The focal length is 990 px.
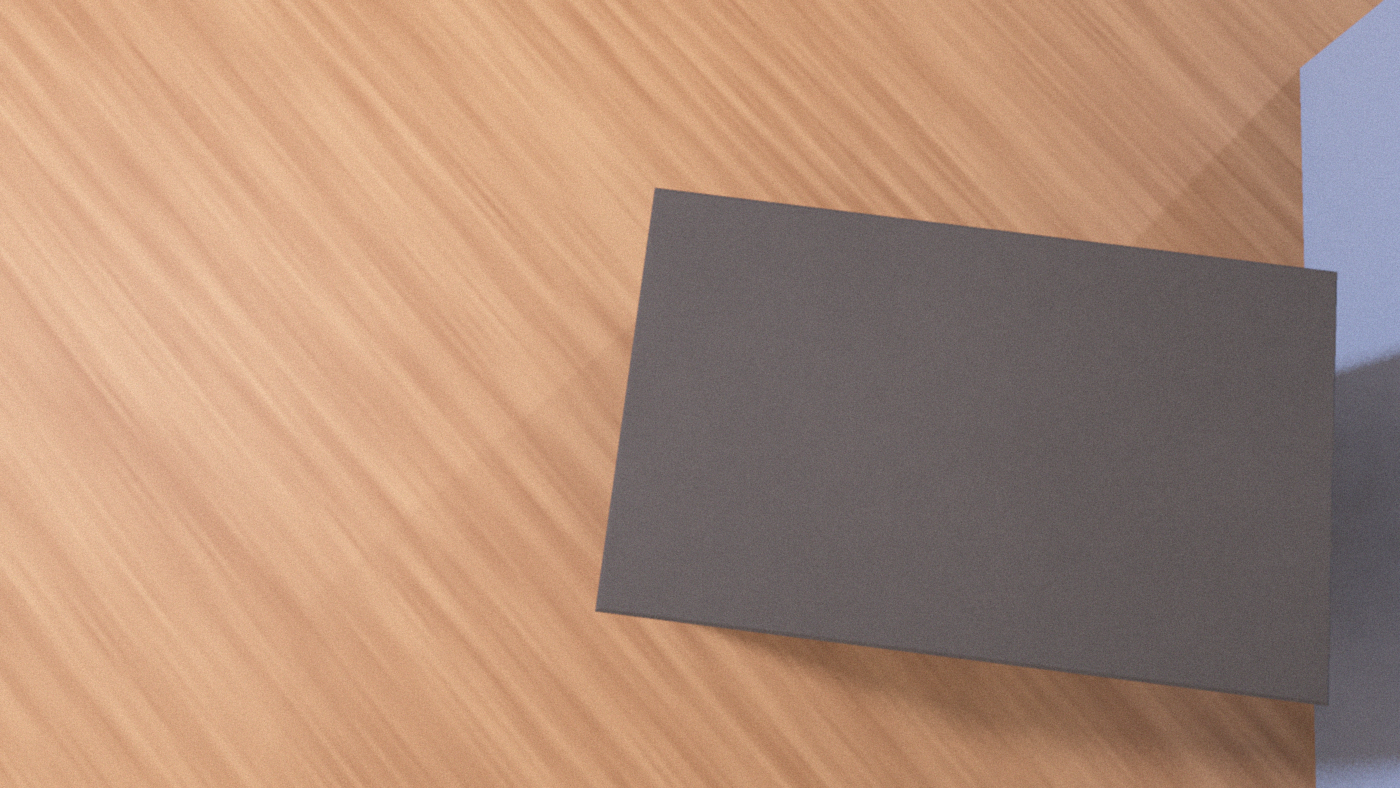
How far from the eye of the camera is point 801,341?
193 mm

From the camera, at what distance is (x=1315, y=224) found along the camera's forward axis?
0.920ft

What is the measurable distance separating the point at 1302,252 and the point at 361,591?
0.280 meters

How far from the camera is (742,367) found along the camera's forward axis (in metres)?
0.192

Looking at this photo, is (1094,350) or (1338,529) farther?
(1338,529)

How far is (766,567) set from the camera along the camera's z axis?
0.610ft

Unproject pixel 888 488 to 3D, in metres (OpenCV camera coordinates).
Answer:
(0.036, 0.018, 0.189)

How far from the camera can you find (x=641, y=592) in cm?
18.5

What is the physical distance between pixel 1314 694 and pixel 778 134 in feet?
0.627

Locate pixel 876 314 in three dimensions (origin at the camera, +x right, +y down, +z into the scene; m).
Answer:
(0.034, -0.016, 0.194)

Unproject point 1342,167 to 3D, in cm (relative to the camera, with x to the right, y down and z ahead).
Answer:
(17.5, -6.2, 27.0)

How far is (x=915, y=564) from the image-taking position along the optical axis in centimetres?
18.6

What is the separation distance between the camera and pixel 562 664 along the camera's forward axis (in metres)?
0.264

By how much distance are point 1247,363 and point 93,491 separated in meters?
0.284

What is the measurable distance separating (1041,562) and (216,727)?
212mm

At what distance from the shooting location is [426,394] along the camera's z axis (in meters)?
0.276

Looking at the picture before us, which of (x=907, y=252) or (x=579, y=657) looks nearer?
(x=907, y=252)

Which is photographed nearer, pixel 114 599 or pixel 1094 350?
pixel 1094 350

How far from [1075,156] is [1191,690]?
151 millimetres

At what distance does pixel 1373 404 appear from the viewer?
0.250m

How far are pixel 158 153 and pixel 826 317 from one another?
0.210 meters
